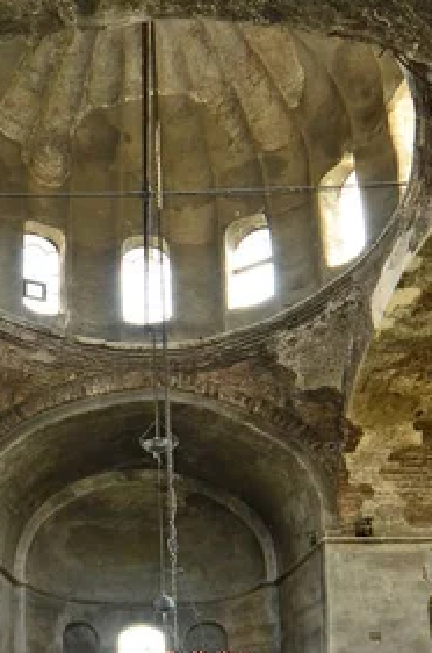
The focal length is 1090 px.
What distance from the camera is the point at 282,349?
19.2m

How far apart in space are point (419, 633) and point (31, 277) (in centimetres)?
960

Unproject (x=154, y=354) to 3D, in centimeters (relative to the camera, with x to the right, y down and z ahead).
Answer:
(-113, 51, 1973)

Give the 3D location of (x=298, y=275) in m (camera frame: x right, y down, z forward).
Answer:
(1.53, -0.95, 20.46)

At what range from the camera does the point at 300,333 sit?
1895 cm

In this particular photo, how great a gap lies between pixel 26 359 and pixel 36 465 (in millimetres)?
3041

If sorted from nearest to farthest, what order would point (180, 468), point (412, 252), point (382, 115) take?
point (412, 252) → point (382, 115) → point (180, 468)

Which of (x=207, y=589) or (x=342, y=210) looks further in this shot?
(x=207, y=589)

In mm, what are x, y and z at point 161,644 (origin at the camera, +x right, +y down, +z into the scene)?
(-1365, 7936, 26942)

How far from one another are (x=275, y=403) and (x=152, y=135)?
597cm

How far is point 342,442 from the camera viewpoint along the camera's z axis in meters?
19.0

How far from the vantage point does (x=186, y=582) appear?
26.5 meters

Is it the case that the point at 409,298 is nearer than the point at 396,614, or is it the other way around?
the point at 409,298

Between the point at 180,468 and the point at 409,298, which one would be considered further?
the point at 180,468

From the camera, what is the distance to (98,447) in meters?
22.3

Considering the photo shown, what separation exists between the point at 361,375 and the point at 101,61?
8646 millimetres

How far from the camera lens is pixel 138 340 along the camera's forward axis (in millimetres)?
20695

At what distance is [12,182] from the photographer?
21131 millimetres

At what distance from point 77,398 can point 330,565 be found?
17.6ft

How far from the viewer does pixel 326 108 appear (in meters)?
20.5

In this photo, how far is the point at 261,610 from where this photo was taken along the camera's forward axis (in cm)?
2448

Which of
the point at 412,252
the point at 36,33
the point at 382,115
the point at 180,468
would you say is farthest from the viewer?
the point at 180,468

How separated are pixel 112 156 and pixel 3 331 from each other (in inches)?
206
